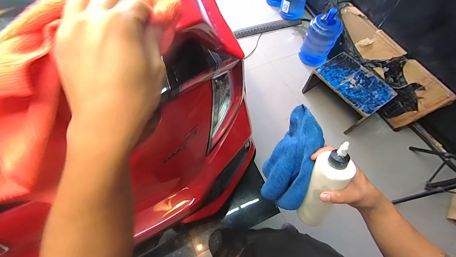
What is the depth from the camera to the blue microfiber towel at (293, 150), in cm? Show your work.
Edge pixels: (306, 106), (265, 198)
Physical size across the view ~ 21.1 cm
Size in pixels = sqrt((306 - 265)**2 + (198 - 106)**2) = 101 px
Focal length ~ 200 px
Depth = focal length * physical size / size in pixels = 200 * 21.1 / 101 = 41.8 cm
